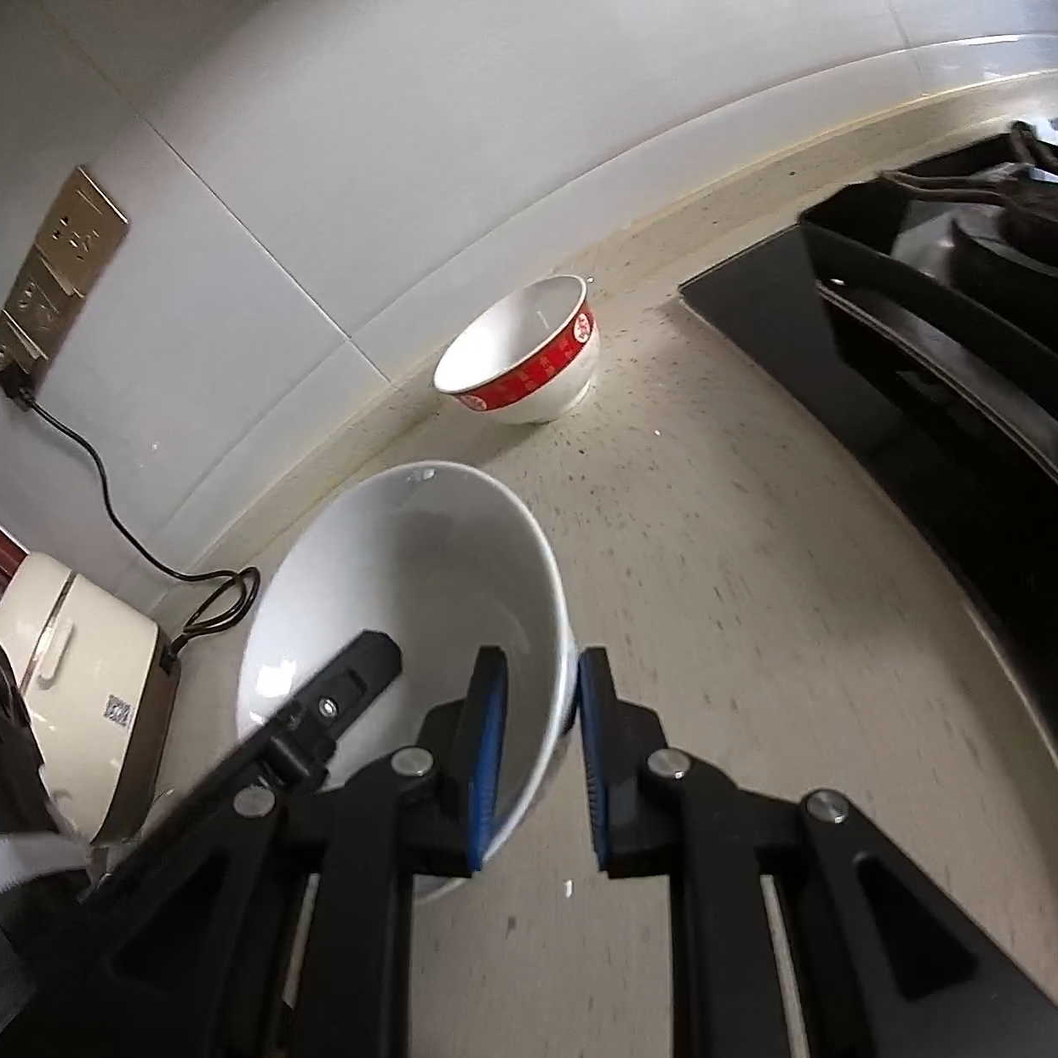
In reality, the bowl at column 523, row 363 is 0.089m wide.
